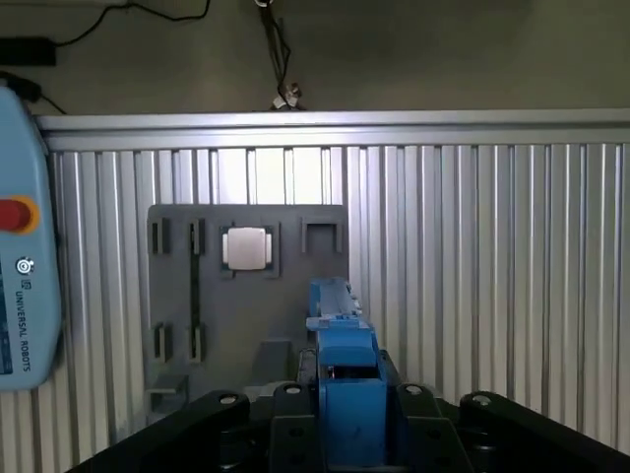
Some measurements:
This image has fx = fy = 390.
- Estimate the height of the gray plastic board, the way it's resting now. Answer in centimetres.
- The gray plastic board stands 3.1 cm high.
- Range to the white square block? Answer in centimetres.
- The white square block has a depth from the camera of 39.0 cm.
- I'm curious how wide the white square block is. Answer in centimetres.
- A gripper closing on the white square block needs an opening of about 4.7 cm.
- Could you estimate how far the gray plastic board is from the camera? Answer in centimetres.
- In this image, the depth of the gray plastic board is roughly 40.6 cm.
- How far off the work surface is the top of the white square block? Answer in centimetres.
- Measured up from the work surface, the highest point of the white square block is at 1.9 cm.
